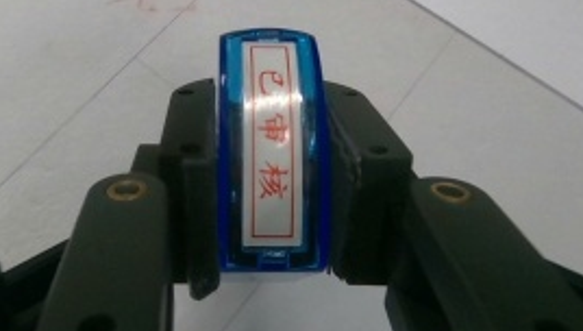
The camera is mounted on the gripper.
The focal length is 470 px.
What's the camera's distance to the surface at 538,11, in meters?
~0.21 m
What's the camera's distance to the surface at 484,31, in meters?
~0.20 m
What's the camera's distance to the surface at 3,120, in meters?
~0.16 m
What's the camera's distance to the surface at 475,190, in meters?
~0.09 m
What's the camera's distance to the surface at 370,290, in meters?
~0.16 m
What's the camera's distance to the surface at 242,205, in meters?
~0.10 m
